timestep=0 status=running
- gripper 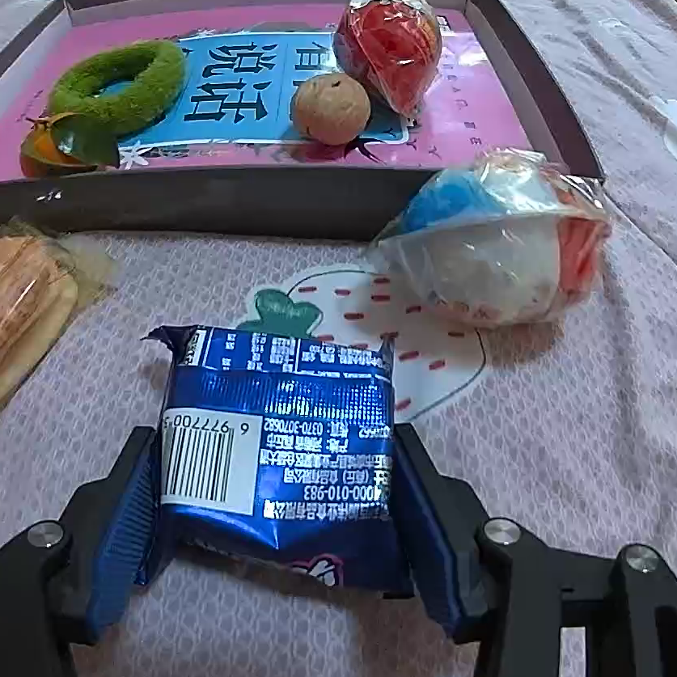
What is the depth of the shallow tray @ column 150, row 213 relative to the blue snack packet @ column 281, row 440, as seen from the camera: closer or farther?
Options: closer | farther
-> farther
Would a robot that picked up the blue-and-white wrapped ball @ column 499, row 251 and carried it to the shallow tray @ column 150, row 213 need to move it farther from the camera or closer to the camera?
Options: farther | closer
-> farther
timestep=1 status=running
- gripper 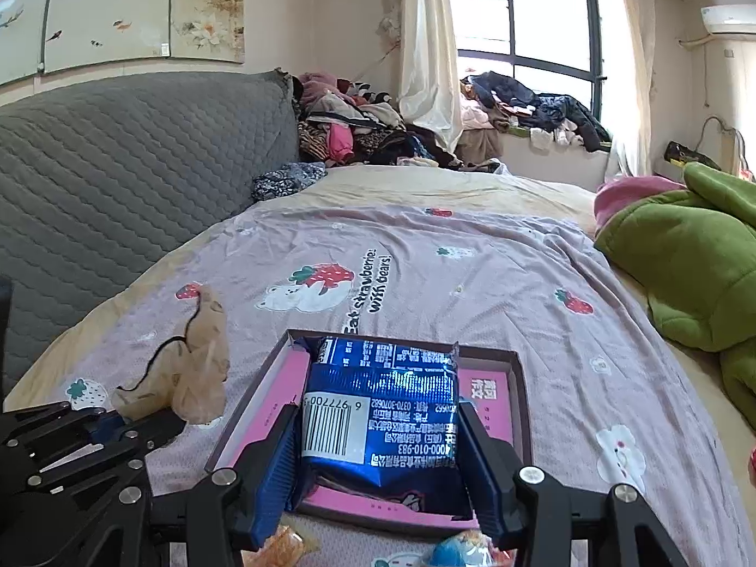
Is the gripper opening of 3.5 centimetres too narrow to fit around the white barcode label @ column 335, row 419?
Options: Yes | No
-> No
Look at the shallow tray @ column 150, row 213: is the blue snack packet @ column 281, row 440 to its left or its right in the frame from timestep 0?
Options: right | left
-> right
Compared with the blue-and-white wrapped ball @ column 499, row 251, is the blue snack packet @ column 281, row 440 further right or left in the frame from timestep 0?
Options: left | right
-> left
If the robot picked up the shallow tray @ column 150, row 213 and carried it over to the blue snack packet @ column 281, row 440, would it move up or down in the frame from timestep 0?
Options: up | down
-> down
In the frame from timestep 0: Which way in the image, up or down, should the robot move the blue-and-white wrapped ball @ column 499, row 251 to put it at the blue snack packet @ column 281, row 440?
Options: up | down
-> down
